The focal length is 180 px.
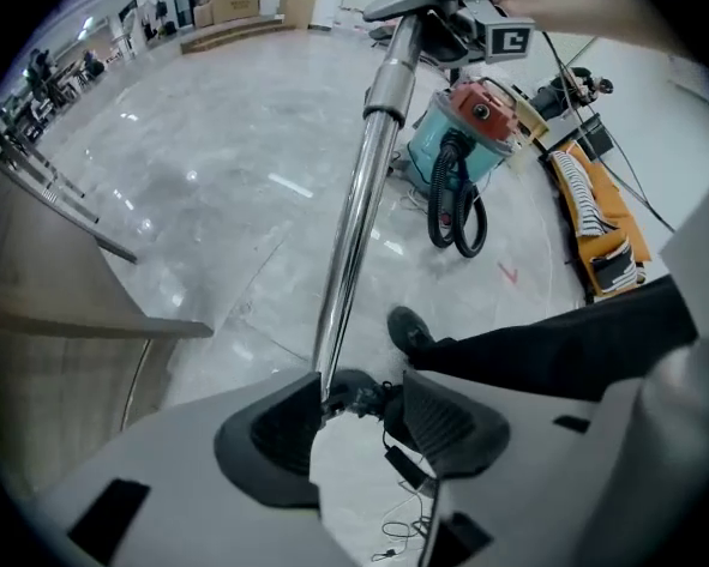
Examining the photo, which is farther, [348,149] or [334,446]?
[348,149]

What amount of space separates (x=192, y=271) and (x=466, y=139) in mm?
861

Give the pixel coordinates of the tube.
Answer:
[355,221]

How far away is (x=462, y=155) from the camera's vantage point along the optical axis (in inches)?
15.73

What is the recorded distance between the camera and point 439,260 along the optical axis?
0.610m

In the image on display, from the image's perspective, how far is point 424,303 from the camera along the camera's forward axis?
1.819ft

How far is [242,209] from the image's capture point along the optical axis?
50.8 cm

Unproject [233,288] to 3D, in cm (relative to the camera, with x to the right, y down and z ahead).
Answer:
(-33.4, 1.2, 44.9)

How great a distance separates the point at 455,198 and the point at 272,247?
585mm

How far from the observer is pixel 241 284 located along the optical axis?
1.497 ft

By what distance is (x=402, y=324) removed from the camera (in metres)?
0.483

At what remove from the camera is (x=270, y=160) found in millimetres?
573

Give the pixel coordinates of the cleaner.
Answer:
[482, 119]

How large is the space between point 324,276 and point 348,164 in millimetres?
461

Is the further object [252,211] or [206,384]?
[252,211]

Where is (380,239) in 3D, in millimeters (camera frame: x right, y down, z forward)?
(85, -145, 577)

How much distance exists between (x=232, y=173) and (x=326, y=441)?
0.910 metres

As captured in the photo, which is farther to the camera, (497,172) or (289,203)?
(497,172)

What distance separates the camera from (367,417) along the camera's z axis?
0.426m
